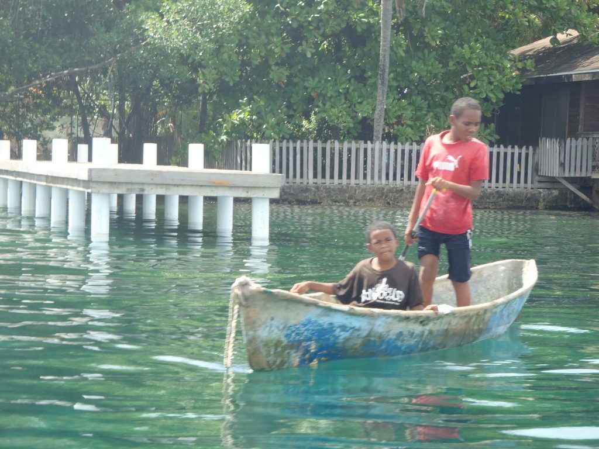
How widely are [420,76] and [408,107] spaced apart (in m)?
1.26

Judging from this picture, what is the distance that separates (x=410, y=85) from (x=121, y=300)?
30631 mm

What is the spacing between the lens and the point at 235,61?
43.7 meters

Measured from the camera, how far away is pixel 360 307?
454 inches

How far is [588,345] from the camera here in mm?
12919

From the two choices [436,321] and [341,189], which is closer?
[436,321]

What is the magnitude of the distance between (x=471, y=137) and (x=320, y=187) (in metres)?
30.2

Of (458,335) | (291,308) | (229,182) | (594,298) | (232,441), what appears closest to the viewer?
(232,441)

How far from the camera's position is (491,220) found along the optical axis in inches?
1383

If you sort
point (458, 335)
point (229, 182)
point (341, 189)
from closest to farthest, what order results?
point (458, 335) < point (229, 182) < point (341, 189)

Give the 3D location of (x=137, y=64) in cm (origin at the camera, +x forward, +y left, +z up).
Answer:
(4380, 436, 430)

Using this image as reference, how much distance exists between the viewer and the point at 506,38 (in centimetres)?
4719

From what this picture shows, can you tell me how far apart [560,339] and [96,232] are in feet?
38.4

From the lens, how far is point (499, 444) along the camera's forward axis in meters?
8.27

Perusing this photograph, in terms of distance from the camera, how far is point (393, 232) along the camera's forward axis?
11904mm

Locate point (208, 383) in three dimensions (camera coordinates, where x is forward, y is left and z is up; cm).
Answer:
(1026, 57, -100)

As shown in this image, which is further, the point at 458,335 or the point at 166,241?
the point at 166,241

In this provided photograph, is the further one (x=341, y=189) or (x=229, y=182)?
(x=341, y=189)

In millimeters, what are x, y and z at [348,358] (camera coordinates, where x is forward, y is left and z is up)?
(11491, -349, -942)

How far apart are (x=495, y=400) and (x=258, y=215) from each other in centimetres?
1559

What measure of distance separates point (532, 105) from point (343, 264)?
29874 millimetres

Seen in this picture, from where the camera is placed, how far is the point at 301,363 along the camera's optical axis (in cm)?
1105

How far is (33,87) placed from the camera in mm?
50367
